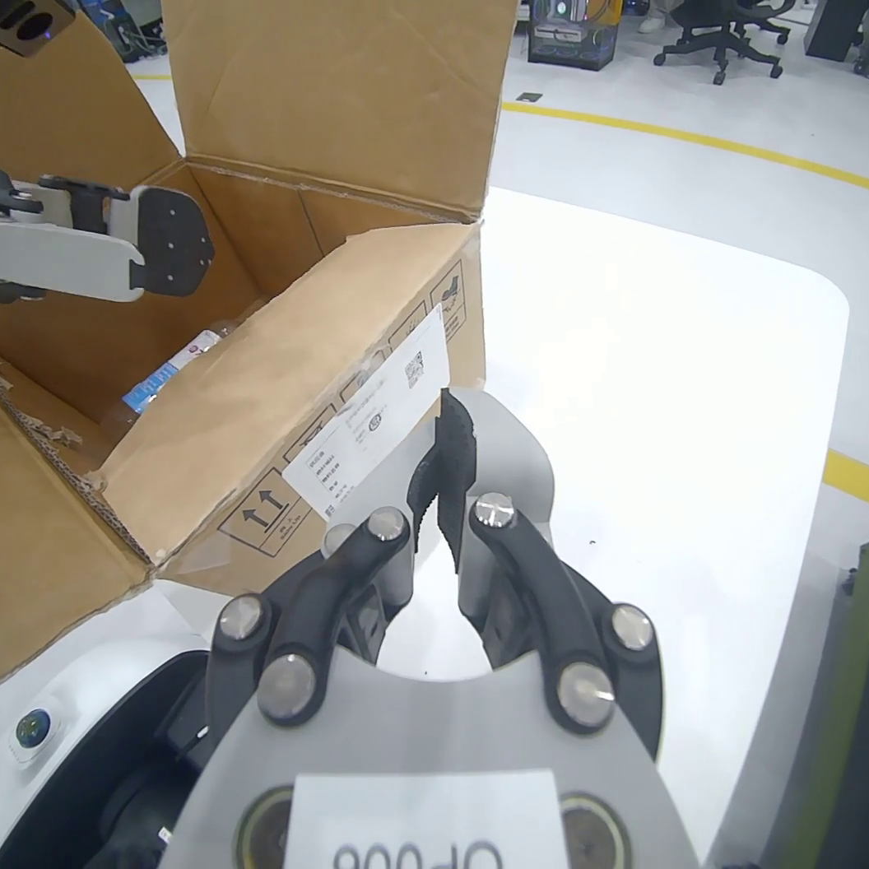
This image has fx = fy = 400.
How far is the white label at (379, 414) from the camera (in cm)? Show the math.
Actual size ≈ 12.3 cm
Opposite edges: (303, 497), (445, 344)
Size in the image = √((445 - 303)² + (497 - 344)²) = 209 px
Depth = focal length · actual size / size in the image = 400 · 12.3 / 209 = 23.5 cm
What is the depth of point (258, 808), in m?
0.05
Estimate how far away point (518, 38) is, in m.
2.38
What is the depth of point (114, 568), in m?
0.14
